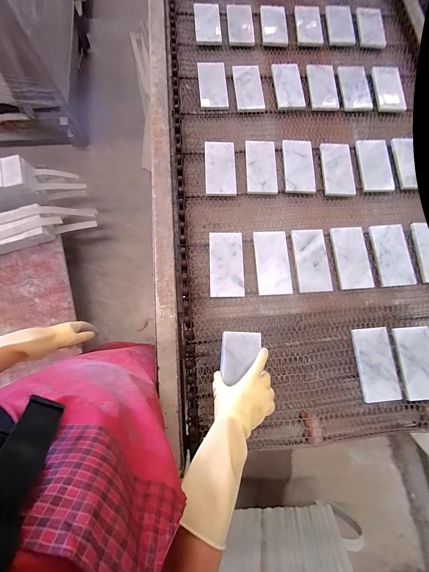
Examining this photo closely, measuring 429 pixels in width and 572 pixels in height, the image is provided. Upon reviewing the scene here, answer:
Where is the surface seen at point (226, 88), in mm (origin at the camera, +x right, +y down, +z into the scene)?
(36, -583, 660)

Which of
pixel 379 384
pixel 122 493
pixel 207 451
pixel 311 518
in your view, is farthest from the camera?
pixel 311 518

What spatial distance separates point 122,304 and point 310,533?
1.30 m

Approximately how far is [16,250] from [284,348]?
1312mm

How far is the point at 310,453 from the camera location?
1248 millimetres

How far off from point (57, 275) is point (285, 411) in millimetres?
1147

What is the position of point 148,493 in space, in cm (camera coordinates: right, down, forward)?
(-6.6, 20.8, 22.5)

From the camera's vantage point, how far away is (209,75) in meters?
0.67

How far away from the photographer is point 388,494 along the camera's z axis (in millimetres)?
1280

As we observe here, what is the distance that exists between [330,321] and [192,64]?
0.85 metres

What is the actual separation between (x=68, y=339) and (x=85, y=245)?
99.6 cm

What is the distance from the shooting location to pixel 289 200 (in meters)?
0.60

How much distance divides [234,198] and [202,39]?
567 millimetres

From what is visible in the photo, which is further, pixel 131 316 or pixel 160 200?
pixel 131 316

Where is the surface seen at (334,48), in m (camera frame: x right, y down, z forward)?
(0.406, -0.800, 0.754)

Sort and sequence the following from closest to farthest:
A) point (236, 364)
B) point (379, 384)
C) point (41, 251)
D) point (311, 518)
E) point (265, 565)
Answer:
point (236, 364) < point (379, 384) < point (265, 565) < point (311, 518) < point (41, 251)

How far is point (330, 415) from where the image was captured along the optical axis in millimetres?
507

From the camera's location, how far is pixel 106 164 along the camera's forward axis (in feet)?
5.12

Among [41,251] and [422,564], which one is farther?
[422,564]

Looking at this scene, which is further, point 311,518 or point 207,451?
point 311,518

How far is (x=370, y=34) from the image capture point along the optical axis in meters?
0.76

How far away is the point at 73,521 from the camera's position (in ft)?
0.52

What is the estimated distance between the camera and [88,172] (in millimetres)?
1579
